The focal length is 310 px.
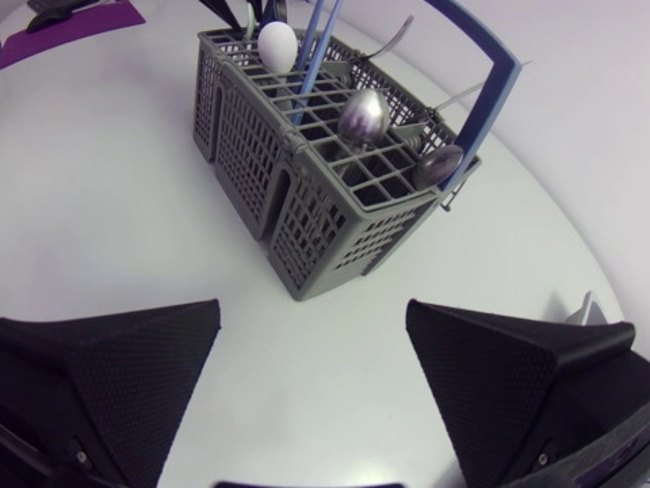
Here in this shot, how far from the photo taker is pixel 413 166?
0.173 meters

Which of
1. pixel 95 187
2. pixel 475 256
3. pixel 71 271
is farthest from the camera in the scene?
pixel 475 256

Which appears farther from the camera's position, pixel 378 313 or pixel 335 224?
pixel 378 313

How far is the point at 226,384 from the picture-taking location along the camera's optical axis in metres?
0.185

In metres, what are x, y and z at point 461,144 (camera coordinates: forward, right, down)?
(0.152, 0.075, -0.054)

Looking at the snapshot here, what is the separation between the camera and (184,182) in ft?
0.853

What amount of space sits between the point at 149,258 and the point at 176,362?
0.563 feet

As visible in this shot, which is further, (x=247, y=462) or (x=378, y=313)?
(x=378, y=313)

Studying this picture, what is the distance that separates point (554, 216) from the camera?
0.496 m

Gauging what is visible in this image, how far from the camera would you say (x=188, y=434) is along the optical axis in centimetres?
15.7

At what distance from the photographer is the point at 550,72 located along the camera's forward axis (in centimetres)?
43.9

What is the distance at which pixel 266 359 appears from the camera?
0.671 ft

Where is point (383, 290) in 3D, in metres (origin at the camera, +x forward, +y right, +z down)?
(0.270, 0.052, 0.042)

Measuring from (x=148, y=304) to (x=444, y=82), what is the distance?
75.0 centimetres

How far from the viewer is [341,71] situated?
10.64 inches

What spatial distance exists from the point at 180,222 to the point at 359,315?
167 millimetres

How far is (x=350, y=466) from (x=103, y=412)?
0.195 m

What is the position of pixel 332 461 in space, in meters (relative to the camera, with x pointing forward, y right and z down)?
(0.177, 0.006, 0.153)

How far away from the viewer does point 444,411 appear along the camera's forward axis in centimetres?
7.6

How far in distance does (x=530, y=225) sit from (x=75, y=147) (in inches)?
25.30

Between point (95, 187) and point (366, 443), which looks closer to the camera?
point (366, 443)

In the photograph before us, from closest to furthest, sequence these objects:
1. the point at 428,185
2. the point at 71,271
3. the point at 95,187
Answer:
the point at 428,185 → the point at 71,271 → the point at 95,187

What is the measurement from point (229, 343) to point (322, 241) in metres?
0.100
